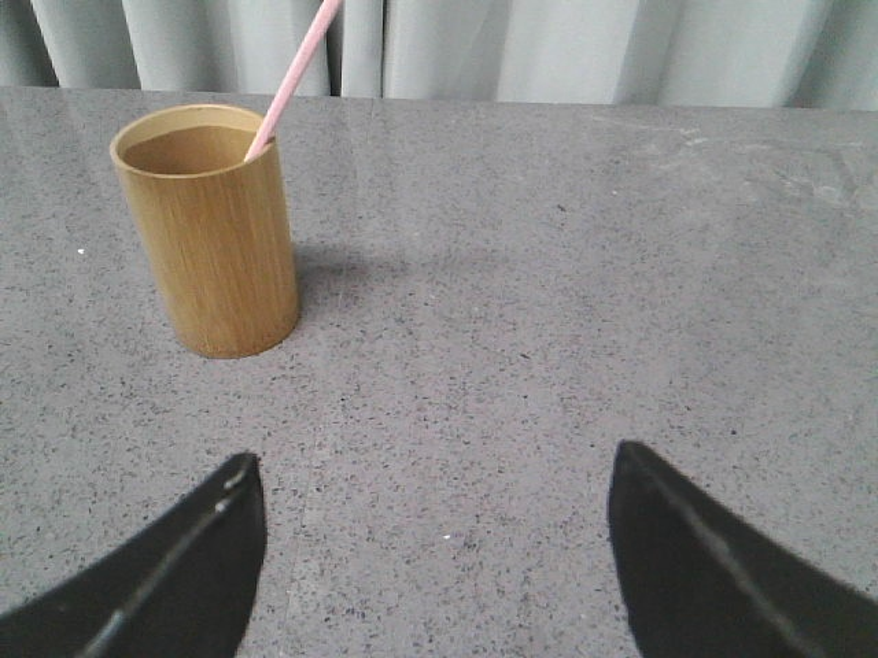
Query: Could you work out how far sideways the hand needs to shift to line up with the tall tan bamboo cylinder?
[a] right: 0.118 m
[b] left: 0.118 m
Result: [b] left: 0.118 m
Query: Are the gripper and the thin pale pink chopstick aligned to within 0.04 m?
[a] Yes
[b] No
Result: [b] No
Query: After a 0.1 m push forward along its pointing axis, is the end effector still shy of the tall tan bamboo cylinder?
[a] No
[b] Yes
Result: [b] Yes
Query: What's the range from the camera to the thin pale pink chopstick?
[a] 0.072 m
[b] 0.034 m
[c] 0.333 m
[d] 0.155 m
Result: [c] 0.333 m
